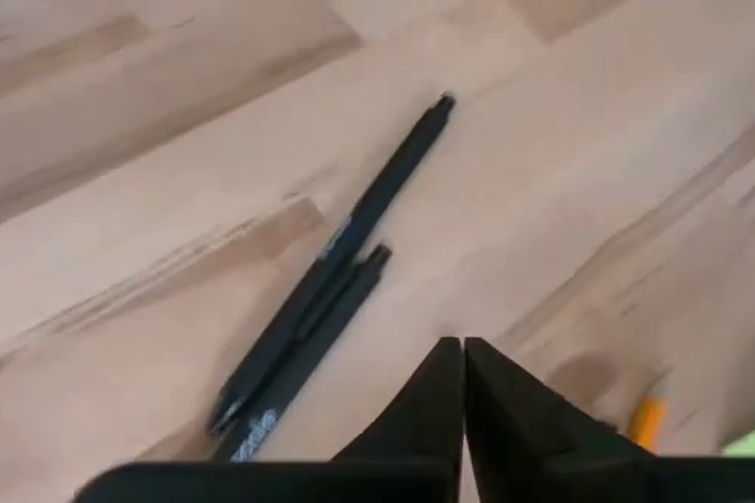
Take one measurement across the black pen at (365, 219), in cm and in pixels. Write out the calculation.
Real span ≈ 14.4 cm
Edge pixels: (211, 431), (453, 100)
Span in pixels = √((453 − 211)² + (431 − 100)²) = 410 px
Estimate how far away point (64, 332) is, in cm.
14.9
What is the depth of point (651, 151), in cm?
20.9
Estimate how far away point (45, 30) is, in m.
0.179
